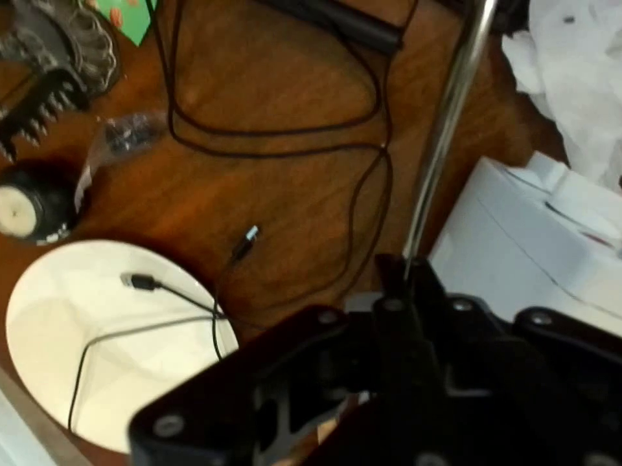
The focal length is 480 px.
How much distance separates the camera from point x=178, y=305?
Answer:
Estimated at 42.5 cm.
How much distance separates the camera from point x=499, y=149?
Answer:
Estimated at 36.3 cm.
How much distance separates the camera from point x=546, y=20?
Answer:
Estimated at 30.0 cm.
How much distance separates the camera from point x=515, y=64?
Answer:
Estimated at 31.7 cm.
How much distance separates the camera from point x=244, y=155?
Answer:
Estimated at 38.7 cm.
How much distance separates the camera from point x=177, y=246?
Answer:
Estimated at 42.1 cm.
